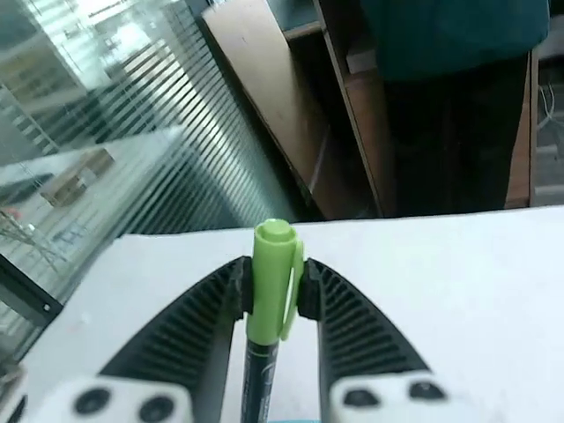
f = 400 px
(1) Work out how far pixel column 174, row 352 is from the camera's viewpoint.
[A] 12 mm [B] 89 mm [C] 24 mm [D] 46 mm
Solution: B
(2) Which is farther from the spot the photo was taken from, pixel column 56, row 84 or pixel column 422, row 136?
[A] pixel column 56, row 84 [B] pixel column 422, row 136
Solution: B
(3) What's the depth of pixel column 34, row 129 in this frame?
[A] 794 mm [B] 375 mm
Solution: A
